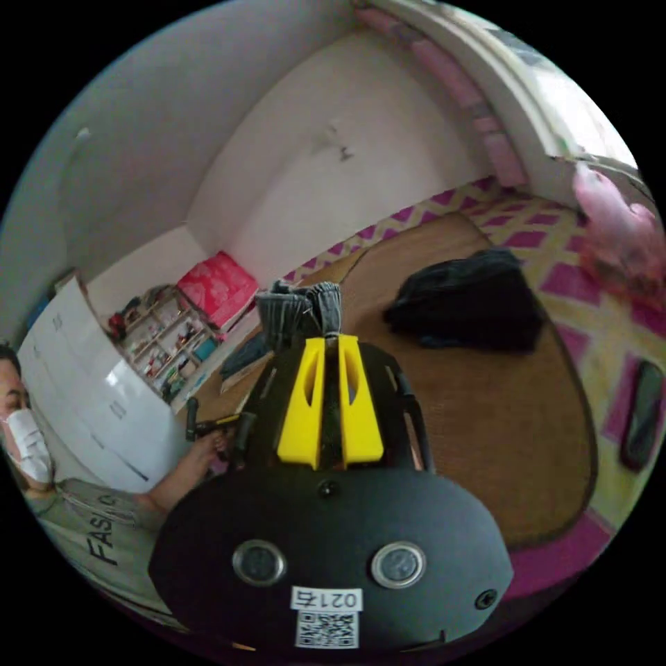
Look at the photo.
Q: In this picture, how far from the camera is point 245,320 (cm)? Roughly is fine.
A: Maybe 265 cm.
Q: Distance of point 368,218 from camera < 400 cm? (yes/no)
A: yes
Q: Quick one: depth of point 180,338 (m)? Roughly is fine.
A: Maybe 2.32 m.
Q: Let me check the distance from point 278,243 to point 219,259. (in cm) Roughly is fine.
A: Around 112 cm.
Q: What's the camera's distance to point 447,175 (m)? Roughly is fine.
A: 1.16 m from the camera.
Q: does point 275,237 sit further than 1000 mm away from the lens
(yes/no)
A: yes
